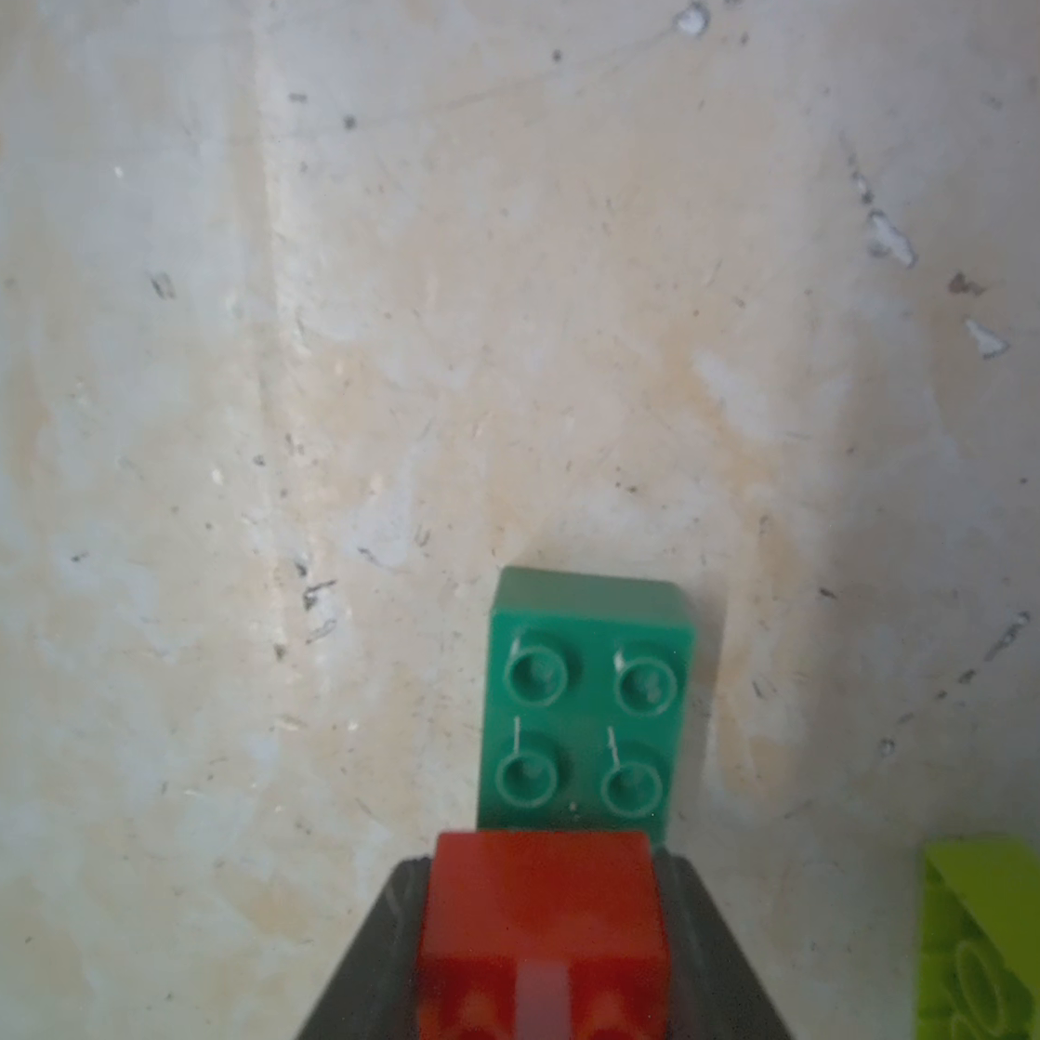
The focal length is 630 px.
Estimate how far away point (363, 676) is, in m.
0.119
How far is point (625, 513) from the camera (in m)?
0.110
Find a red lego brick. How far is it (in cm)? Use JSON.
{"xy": [545, 960], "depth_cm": 7.5}
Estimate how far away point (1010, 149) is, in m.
0.096
